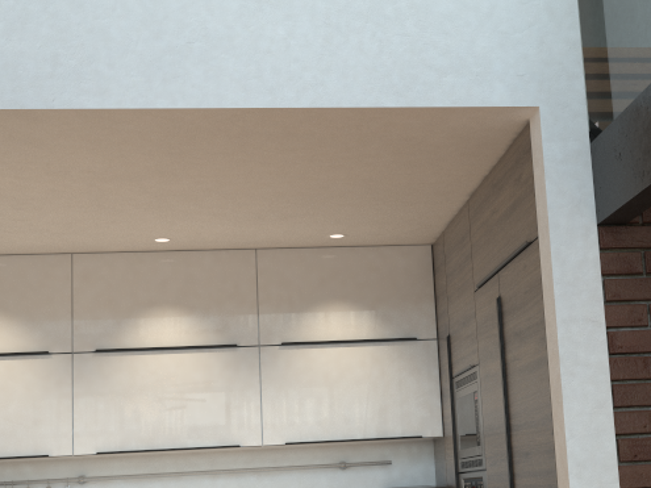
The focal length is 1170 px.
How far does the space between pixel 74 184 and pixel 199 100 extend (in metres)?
0.99

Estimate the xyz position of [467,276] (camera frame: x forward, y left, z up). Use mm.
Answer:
(4918, -603, -140)

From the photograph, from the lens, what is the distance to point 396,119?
3.80 m

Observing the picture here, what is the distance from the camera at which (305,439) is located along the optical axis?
5.50m

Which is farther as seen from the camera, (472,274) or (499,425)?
(472,274)

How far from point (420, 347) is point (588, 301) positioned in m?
2.10

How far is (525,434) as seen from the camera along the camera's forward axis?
399cm

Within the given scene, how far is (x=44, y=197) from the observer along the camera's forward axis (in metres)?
4.61

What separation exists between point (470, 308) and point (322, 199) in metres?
0.77

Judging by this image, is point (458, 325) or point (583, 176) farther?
point (458, 325)

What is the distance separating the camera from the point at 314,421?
5.52 meters

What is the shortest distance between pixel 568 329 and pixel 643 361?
0.26 meters

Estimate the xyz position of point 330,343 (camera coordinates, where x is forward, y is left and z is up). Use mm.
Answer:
(5608, -27, -481)

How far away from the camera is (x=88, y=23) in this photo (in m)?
3.67

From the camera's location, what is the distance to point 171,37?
3.68 m

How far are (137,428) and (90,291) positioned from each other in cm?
68

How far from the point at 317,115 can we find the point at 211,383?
2.14 m

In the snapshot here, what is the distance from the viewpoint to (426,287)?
5.70m

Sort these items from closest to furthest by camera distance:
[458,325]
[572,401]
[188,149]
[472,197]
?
[572,401], [188,149], [472,197], [458,325]

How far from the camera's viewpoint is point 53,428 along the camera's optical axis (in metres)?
5.43

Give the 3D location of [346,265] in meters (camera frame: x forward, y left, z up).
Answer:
(5.70, -0.10, -0.10)

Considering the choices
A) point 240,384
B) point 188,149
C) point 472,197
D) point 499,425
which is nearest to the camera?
point 188,149
